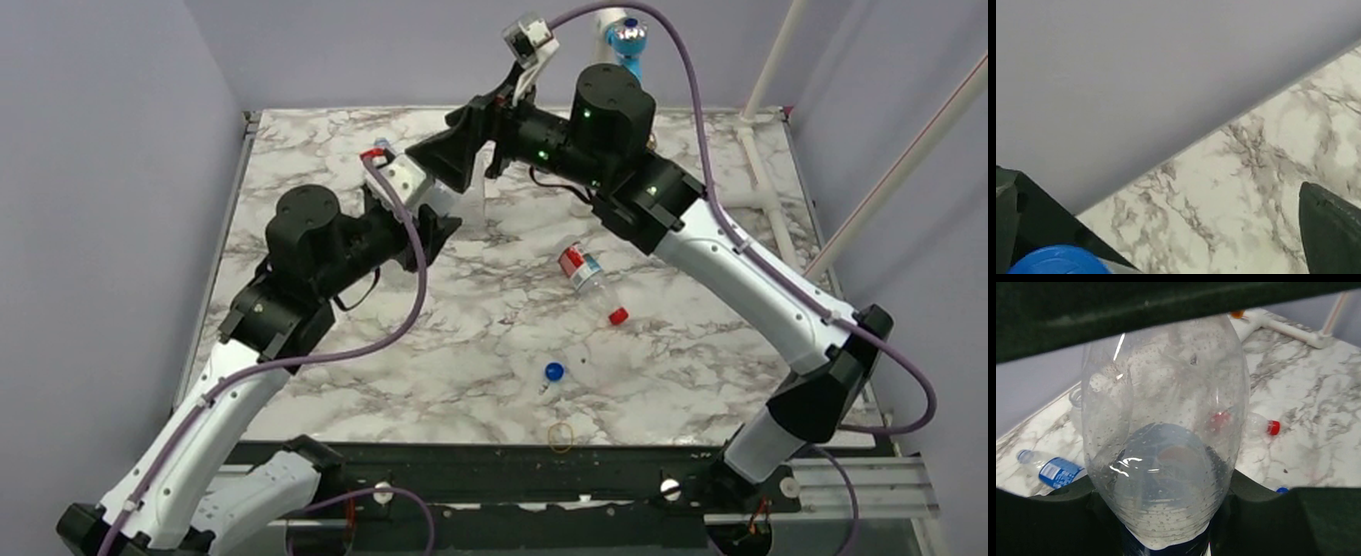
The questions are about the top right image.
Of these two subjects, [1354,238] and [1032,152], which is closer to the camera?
[1354,238]

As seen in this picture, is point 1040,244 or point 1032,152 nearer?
point 1040,244

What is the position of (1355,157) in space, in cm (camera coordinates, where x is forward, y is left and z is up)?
(63.8, -23.7, -2.8)

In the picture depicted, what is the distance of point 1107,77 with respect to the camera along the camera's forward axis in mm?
666

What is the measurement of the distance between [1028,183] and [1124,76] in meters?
0.51

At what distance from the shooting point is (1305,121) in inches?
27.85

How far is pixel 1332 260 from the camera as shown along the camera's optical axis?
0.12 metres

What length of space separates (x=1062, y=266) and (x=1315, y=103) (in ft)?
2.17

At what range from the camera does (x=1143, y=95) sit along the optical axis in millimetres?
709

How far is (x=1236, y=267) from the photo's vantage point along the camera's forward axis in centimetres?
59.9

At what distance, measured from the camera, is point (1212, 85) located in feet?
2.46

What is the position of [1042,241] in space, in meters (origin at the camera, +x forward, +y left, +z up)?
(0.184, 0.053, -0.041)

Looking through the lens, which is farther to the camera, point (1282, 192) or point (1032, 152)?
point (1032, 152)

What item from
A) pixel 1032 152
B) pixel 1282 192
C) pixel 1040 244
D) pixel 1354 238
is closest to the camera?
pixel 1354 238

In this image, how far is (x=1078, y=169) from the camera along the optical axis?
29.07 inches

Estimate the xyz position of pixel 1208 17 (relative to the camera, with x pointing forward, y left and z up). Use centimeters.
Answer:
(67.7, -4.2, 16.9)

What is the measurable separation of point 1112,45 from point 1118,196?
23.9cm

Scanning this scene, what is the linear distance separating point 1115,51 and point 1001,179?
488 mm

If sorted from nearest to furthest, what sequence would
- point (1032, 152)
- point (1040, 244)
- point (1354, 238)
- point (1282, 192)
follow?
point (1354, 238)
point (1040, 244)
point (1282, 192)
point (1032, 152)

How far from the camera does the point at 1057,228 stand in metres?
0.19

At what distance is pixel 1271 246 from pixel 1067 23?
0.38m

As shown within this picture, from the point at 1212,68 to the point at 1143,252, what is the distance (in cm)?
29.1

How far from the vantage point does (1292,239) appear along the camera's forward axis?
59.6 centimetres
